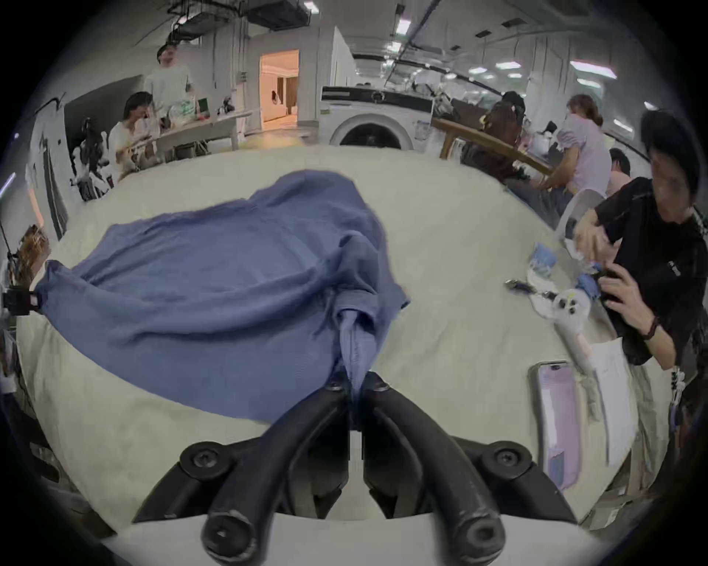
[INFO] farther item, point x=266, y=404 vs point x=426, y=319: point x=426, y=319
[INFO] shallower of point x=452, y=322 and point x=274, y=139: point x=452, y=322
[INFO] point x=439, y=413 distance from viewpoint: 15 centimeters
